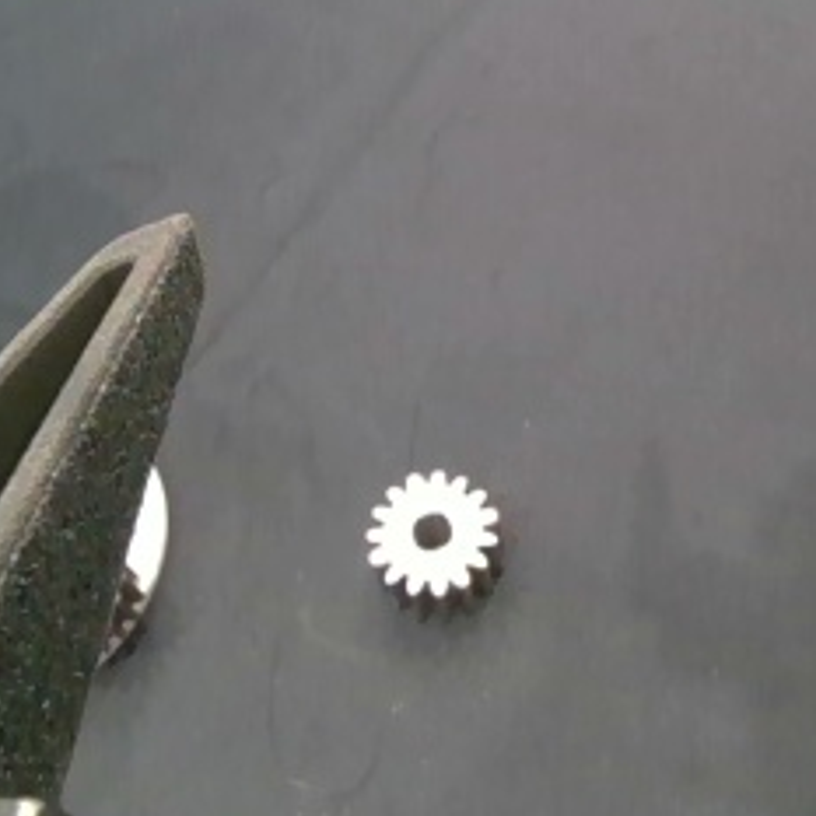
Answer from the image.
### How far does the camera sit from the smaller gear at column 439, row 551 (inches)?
Roughly 17.3 in.

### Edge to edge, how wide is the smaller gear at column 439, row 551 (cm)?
Looks like 4.8 cm.

